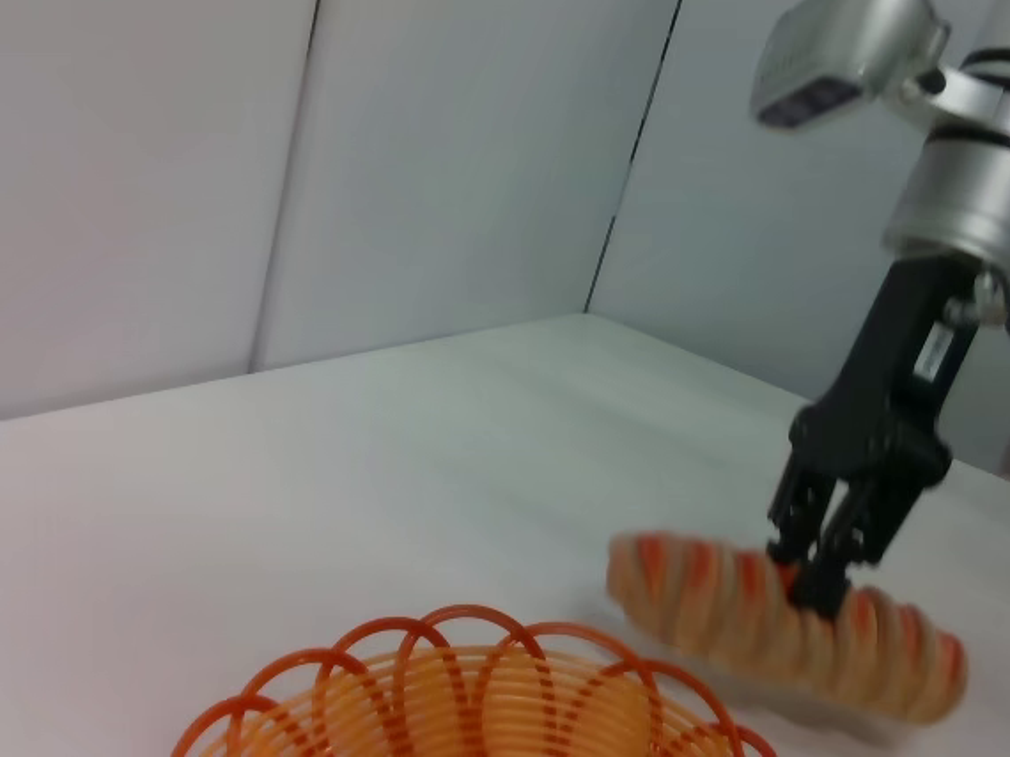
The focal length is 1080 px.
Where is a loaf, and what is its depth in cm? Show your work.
Pixel: (787, 624)
Edge pixels: (609, 572), (966, 683)
Size in the image = √((966 − 609)² + (683 − 572)²) = 374 px
Physical size ≈ 13.1 cm
Distance = focal length × physical size ÷ size in the image = 1080 × 13.1 ÷ 374 = 37.8 cm
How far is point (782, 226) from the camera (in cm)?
83.3
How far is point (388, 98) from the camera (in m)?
0.597
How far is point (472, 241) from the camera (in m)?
0.717
